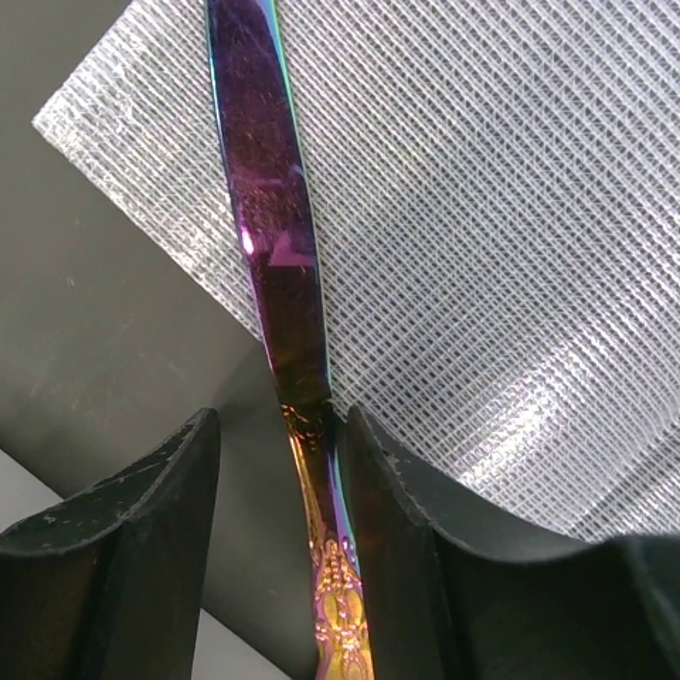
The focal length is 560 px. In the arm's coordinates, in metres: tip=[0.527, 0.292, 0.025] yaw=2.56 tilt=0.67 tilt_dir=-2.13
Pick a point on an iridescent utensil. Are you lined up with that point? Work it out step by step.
Iridescent utensil: at (254, 102)
Spot straight below the gripper: (282, 420)
Offset right in the image ≈ -0.006 m
Offset up in the image ≈ 0.079 m
Image right, in the arm's axes = (cos(yaw), sin(yaw)) = (cos(2.56), sin(2.56)) = (-0.836, 0.549)
Image up, in the arm's axes = (-sin(yaw), cos(yaw)) = (-0.549, -0.836)
Move = offset right × image right + offset up × image up = -0.006 × (-0.836, 0.549) + 0.079 × (-0.549, -0.836) = (-0.038, -0.069) m
Target = tip + move = (0.527, 0.292) + (-0.038, -0.069) = (0.489, 0.223) m
Distance to move = √((-0.038)² + (-0.069)²) = 0.079 m
Lined up (within 0.02 m)? 0.079 ≥ 0.02, so no
